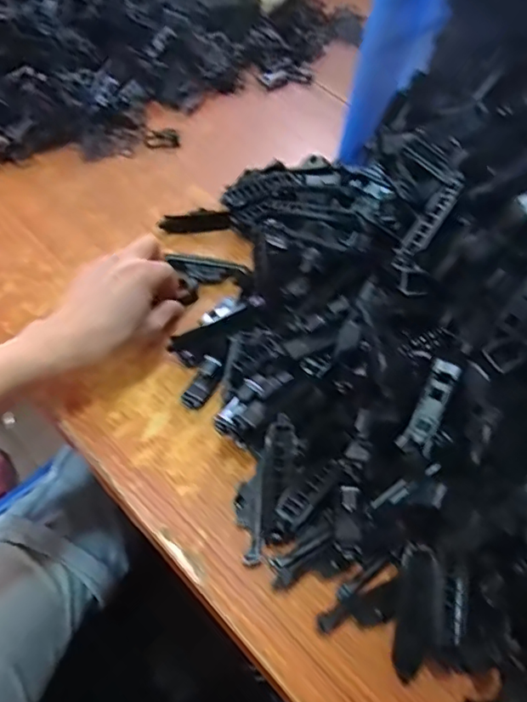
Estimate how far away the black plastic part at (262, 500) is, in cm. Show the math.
Opposite edges: (288, 419), (243, 561)
Real span ≈ 10.0 cm
Span in the image = √((288 − 243)² + (561 − 419)²) = 149 px
Focal length ≈ 540 px
Depth = focal length × real span ÷ span in the image = 540 × 10.0 ÷ 149 = 36.2 cm
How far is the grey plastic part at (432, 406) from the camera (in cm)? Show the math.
Opposite edges: (451, 362), (407, 452)
Real span ≈ 6.2 cm
Span in the image = √((451 − 407)² + (452 − 362)²) = 100 px
Depth = focal length × real span ÷ span in the image = 540 × 6.2 ÷ 100 = 33.5 cm
